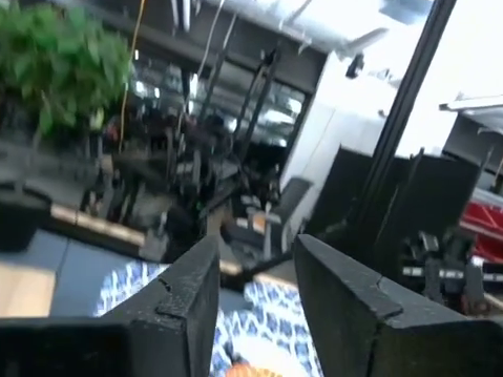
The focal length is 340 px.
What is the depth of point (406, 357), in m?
0.051
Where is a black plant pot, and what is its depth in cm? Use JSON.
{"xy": [15, 212], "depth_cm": 57.9}
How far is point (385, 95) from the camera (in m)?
4.576
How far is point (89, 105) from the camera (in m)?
0.589
